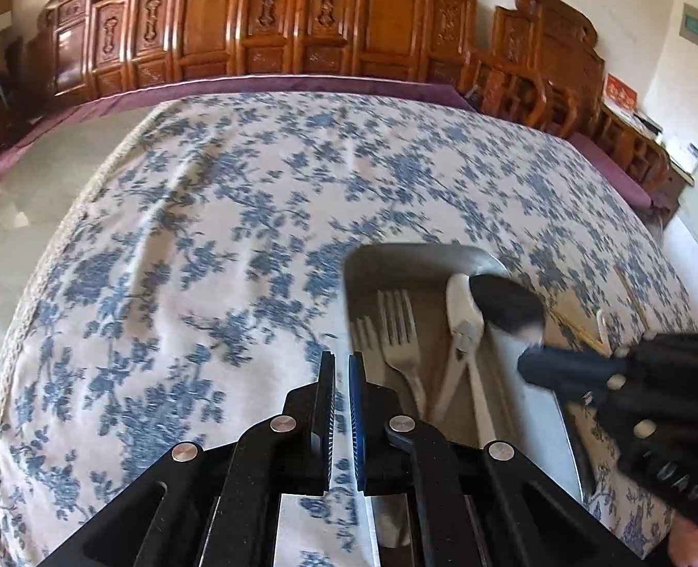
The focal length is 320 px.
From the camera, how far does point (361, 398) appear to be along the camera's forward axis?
0.302 ft

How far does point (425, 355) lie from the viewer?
0.220 metres

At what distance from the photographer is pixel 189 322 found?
8.47 inches

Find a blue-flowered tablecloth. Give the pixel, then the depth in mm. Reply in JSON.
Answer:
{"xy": [177, 251], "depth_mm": 257}

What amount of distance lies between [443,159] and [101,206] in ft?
1.502

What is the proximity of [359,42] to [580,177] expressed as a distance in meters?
0.934

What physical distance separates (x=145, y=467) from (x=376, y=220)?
0.289 m

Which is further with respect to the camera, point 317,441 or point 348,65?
point 348,65

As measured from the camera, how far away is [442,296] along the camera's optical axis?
244mm

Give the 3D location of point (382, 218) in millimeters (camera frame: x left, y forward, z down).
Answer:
(-33, 314, -66)

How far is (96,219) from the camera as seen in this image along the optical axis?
0.891 ft

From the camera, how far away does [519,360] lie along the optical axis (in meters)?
0.129

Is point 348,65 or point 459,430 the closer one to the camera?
point 459,430

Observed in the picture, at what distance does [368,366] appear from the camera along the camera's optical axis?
206 millimetres

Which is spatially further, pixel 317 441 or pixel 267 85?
pixel 267 85

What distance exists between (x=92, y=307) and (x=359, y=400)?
251mm

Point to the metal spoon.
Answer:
[503, 303]

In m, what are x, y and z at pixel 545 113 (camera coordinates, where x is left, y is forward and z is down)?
(-0.536, 0.653, -0.462)

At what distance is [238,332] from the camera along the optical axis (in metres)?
0.217
